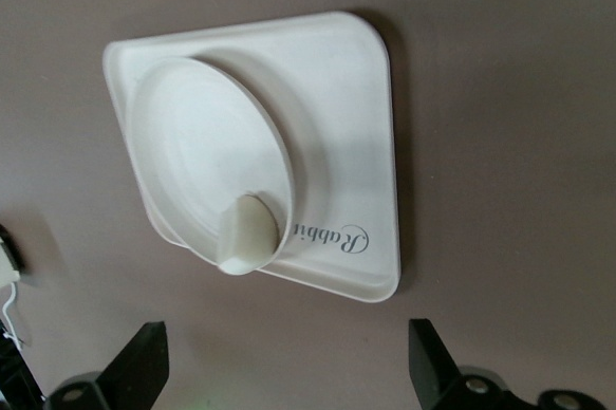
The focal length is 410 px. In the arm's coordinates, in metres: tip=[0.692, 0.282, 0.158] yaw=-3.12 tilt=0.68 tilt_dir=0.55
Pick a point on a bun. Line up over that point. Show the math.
Bun: pixel (248, 235)
Spot straight below the gripper: (427, 184)
Error right in the picture ≈ -0.133 m
Error up in the picture ≈ -0.066 m
Picture right, in the arm's axes = (cos(yaw), sin(yaw)) = (cos(-3.12), sin(-3.12)) = (-1.000, -0.022)
Picture up, in the arm's axes = (-sin(yaw), cos(yaw)) = (0.022, -1.000)
Move = error right × picture right + error up × picture up = -0.133 × (-1.000, -0.022) + (-0.066) × (0.022, -1.000) = (0.132, 0.069) m
Target = tip + move = (0.692, 0.282) + (0.132, 0.069) = (0.824, 0.351) m
Distance to move = √(0.132² + 0.069²) = 0.149 m
Lined up already (within 0.02 m)? 0.149 ≥ 0.02, so no
